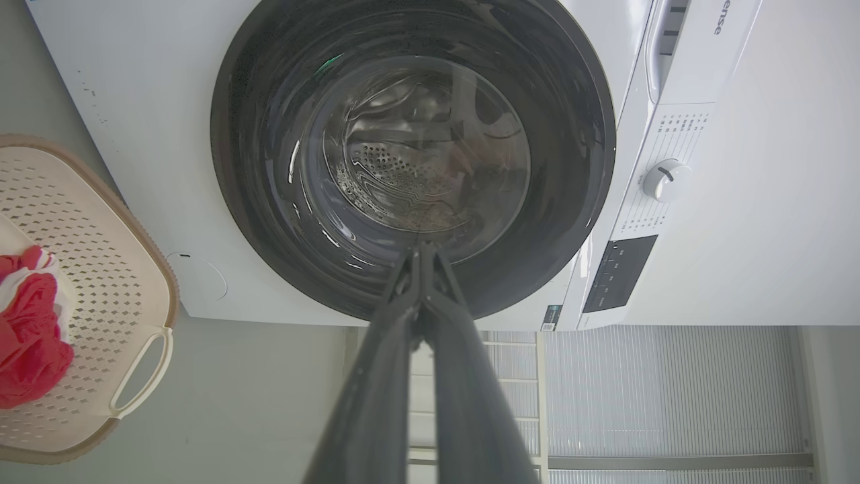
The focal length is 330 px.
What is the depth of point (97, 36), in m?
0.367
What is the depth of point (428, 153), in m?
0.490
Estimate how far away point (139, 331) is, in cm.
42.9
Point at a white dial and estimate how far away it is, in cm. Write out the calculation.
Pixel: (667, 179)
Edges: (656, 199), (678, 161)
Apparent size = √((678 − 656)² + (199 − 161)²) = 44 px
Real size ≈ 5.7 cm
Depth = focal length × real size / apparent size = 330 × 5.7 / 44 = 42.8 cm
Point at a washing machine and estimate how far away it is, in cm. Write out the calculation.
Pixel: (326, 132)
Edges: (107, 165), (693, 165)
Apparent size = 693 − 107 = 586 px
Real size ≈ 82.7 cm
Depth = focal length × real size / apparent size = 330 × 82.7 / 586 = 46.6 cm
